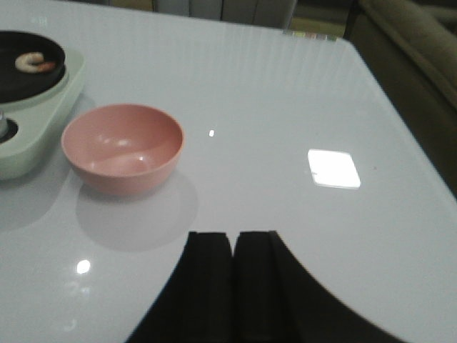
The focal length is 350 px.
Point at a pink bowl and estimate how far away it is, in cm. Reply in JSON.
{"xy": [123, 148], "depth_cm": 43.8}
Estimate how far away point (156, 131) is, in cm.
45.1
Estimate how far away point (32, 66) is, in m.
0.483
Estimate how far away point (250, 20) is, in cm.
125.9
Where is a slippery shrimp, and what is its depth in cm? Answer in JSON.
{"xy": [31, 62], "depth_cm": 49.3}
